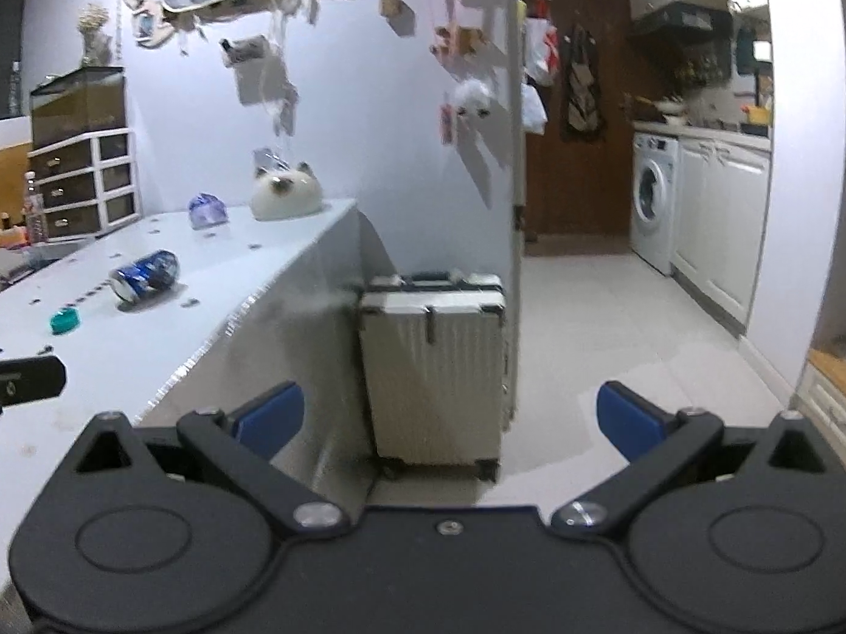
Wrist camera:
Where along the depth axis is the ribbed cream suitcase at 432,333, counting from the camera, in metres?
Roughly 1.031 metres.
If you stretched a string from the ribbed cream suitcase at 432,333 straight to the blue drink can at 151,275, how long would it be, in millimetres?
Roughly 636 millimetres.
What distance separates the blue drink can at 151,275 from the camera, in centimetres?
Roughly 53.2 centimetres.
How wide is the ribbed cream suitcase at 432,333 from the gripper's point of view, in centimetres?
Roughly 33.4 centimetres.
